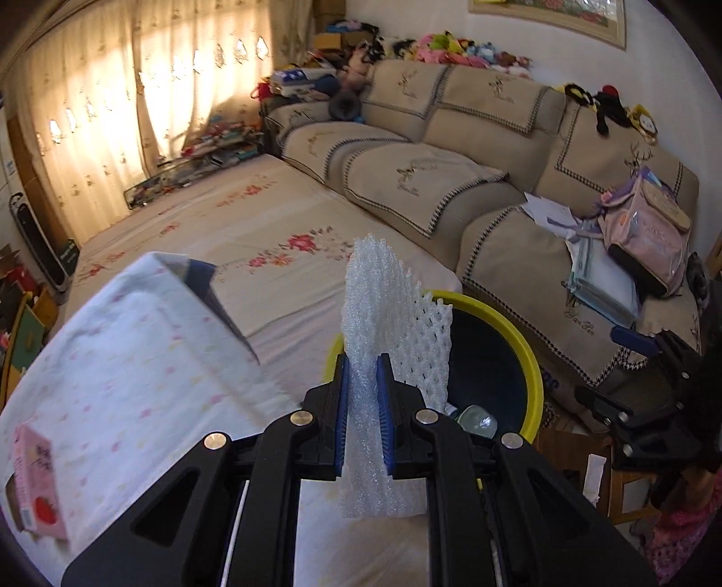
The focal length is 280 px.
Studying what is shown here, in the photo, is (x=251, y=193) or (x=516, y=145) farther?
(x=251, y=193)

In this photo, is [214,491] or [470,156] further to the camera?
[470,156]

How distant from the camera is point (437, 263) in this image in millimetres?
1050

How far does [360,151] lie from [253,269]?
76.0cm

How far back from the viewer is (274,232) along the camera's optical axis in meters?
1.24

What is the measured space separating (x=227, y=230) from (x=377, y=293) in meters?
1.35

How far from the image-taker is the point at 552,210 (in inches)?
33.02

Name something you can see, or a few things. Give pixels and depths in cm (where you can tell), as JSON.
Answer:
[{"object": "white-clothed table", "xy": [135, 361], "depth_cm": 20.9}, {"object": "white foam net sleeve", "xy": [387, 294]}, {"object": "strawberry", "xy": [35, 483]}, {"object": "pink backpack", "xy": [645, 235]}]

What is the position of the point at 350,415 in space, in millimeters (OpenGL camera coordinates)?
(-3, -49, -109)

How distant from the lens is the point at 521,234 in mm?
756

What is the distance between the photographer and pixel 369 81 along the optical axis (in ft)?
5.20

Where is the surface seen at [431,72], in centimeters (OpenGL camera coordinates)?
(44.6, 136.8, -123.4)

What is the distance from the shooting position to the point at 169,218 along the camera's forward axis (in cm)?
141.5

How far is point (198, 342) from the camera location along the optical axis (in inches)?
10.41

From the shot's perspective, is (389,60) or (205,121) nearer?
(389,60)

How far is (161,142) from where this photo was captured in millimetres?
1706

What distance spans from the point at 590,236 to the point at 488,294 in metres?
0.43

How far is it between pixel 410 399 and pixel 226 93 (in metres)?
2.73
